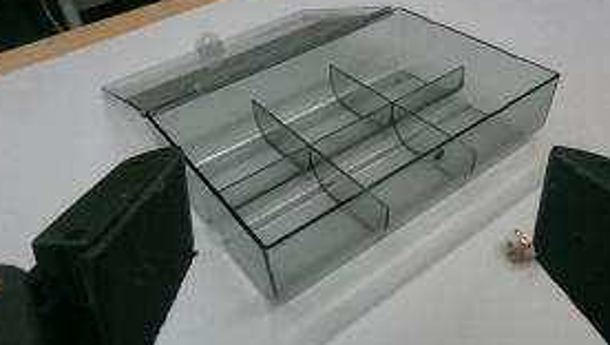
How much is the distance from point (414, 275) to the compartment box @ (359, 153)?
84 mm
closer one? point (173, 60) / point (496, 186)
Point (496, 186)
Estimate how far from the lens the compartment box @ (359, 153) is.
273 mm
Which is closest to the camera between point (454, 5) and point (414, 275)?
Point (414, 275)
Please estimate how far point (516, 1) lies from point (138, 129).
336 mm
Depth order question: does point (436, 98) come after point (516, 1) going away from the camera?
No
